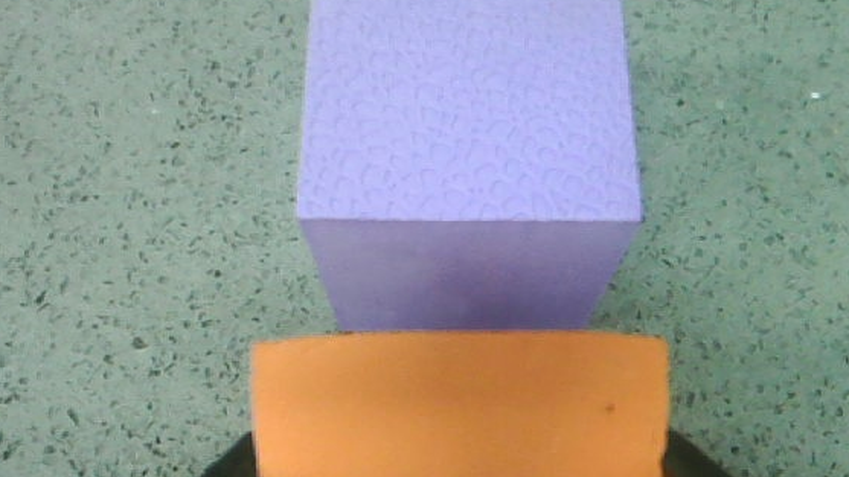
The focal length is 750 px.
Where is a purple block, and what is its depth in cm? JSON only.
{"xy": [467, 194], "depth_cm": 13.0}
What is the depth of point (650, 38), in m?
0.217
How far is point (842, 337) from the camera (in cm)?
18.5
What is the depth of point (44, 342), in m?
0.181
